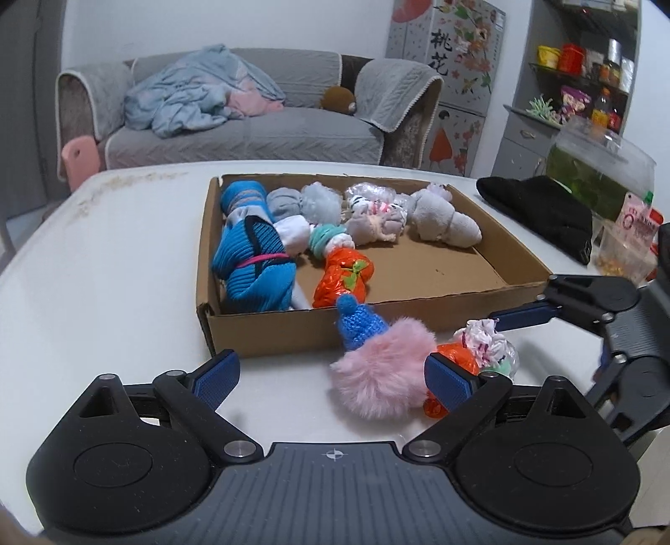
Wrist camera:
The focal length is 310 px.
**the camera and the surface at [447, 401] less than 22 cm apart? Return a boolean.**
true

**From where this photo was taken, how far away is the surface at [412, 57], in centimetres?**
Looks like 131.0 cm.

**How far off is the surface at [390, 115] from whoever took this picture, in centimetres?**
Around 114.9 cm.

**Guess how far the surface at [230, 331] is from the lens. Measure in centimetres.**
It's about 18.6 cm away.

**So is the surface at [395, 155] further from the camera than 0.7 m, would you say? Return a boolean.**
true

